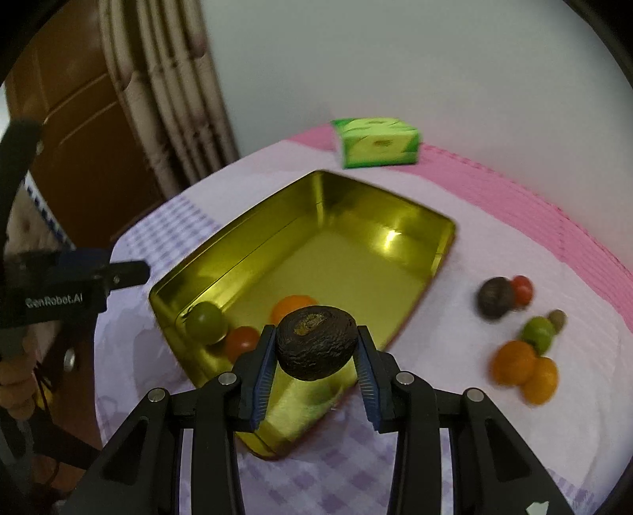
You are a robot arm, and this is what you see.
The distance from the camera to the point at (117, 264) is 4.8 in.
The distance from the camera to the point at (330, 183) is 10.7 in.
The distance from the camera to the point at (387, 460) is 4.7 in.
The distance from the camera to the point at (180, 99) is 28.6 in.
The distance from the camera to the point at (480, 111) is 11.1 in.
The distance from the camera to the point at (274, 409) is 6.1 in.
